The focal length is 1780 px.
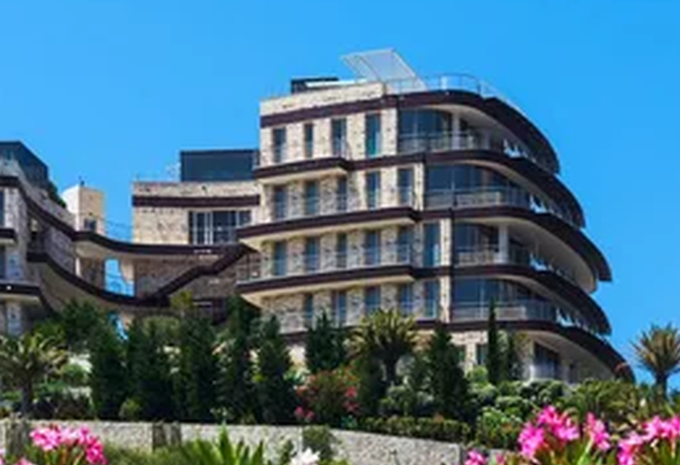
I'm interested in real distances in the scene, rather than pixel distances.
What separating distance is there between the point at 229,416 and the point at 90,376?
661 cm

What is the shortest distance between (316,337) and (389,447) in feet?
58.0

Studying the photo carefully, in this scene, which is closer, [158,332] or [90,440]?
[90,440]

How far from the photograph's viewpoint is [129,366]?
72.7m

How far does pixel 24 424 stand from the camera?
2174 inches

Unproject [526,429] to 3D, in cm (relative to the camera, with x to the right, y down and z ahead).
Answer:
(84, 89, 817)

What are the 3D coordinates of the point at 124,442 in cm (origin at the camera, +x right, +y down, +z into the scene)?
(-720, 703, 5940)

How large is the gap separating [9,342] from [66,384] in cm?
316

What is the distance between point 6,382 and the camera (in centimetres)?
7427

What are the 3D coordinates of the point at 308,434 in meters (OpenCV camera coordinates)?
(-1.05, 6.67, 58.95)

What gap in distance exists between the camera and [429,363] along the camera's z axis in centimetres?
7333

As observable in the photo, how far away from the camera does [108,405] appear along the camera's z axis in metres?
70.8

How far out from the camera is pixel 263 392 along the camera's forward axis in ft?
232

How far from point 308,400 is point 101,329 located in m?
10.6

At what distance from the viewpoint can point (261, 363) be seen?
71956 mm

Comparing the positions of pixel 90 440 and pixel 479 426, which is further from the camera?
pixel 479 426

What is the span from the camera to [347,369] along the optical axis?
75.3m

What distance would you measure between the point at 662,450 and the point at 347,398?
6368cm

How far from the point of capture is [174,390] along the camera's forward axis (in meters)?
70.8

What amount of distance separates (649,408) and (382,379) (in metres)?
66.3
